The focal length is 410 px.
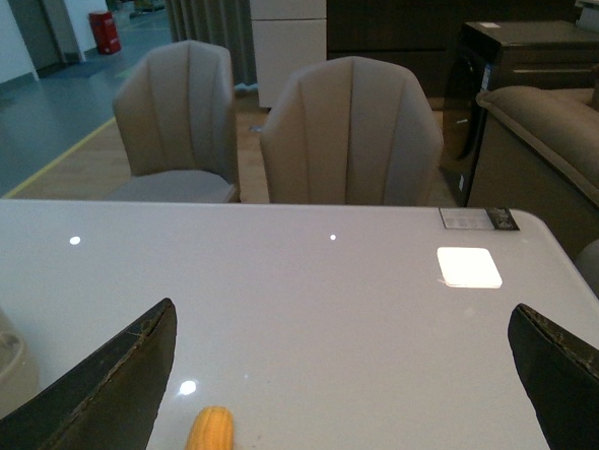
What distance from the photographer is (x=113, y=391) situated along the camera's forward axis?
73mm

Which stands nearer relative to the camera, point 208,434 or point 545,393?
point 545,393

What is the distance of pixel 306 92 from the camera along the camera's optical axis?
3.300ft

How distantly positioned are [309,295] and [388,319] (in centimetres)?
12.3

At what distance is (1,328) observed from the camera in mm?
399

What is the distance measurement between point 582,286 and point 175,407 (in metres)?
0.61

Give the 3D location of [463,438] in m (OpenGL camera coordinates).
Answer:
(0.174, -0.226, -0.420)

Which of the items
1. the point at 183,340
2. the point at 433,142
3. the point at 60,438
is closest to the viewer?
the point at 60,438

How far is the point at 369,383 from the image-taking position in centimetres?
47.9

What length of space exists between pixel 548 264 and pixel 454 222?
0.571 feet

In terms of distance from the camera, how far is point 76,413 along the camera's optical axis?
0.07 m

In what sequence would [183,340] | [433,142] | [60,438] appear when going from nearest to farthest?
[60,438]
[183,340]
[433,142]

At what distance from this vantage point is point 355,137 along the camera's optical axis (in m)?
1.03

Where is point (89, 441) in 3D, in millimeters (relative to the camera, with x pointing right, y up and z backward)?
(-35, -36, -68)

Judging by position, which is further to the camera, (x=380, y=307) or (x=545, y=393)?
(x=380, y=307)

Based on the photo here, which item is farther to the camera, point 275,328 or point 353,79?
point 353,79

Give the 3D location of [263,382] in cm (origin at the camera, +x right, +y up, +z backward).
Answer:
(-4.3, -18.7, -48.1)

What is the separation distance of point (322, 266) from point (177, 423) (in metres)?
0.33

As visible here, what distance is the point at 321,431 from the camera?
42.8cm

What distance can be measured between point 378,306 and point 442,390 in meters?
0.15

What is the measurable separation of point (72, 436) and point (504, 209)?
0.86 metres

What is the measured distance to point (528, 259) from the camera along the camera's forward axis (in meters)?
0.67

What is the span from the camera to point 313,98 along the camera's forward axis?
3.311 feet
